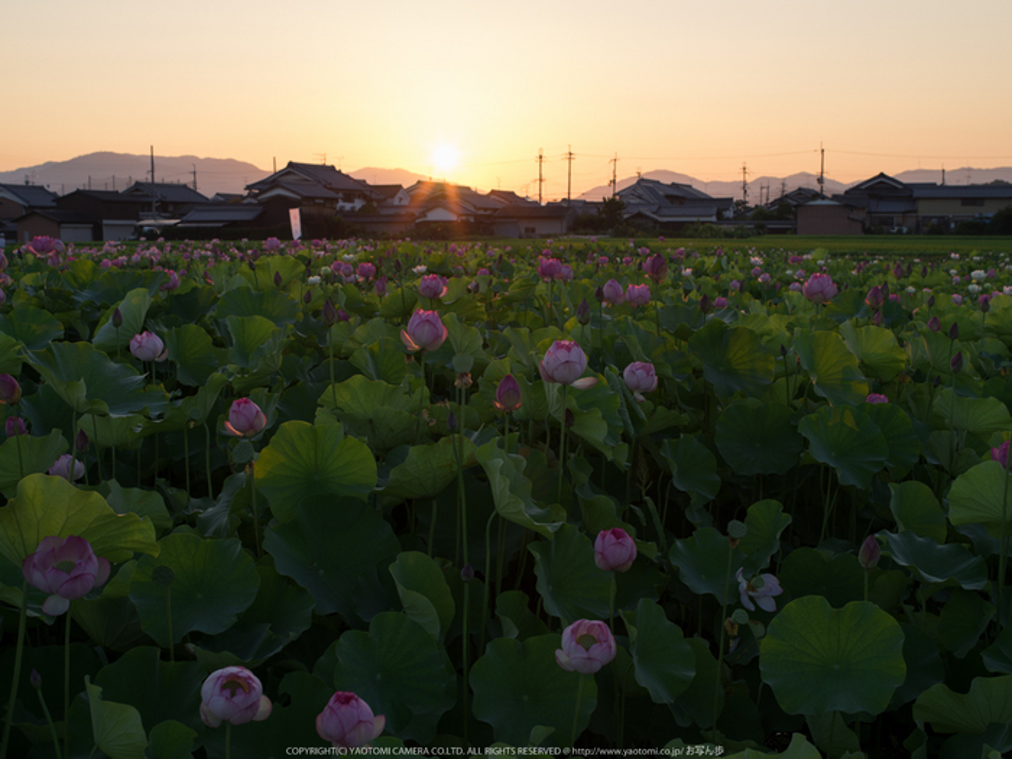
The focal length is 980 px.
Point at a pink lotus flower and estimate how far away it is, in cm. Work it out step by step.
Location: (64, 571)
Edge pixels: (26, 581), (107, 560)
Span in the image = √((107 − 26)² + (581 − 560)²) = 84 px
Actual span ≈ 21.9 cm
Distance from the camera = focal length × actual span / span in the image = 980 × 21.9 / 84 = 255.5 cm
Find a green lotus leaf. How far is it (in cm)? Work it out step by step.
Location: (832, 657)
Edge pixels: (759, 654), (905, 664)
Span in the image = √((905 − 759)² + (664 − 654)²) = 146 px
Actual span ≈ 39.2 cm
Distance from the camera = focal length × actual span / span in the image = 980 × 39.2 / 146 = 263.1 cm
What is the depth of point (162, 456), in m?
2.796
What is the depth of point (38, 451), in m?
2.678
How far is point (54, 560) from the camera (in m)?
2.573
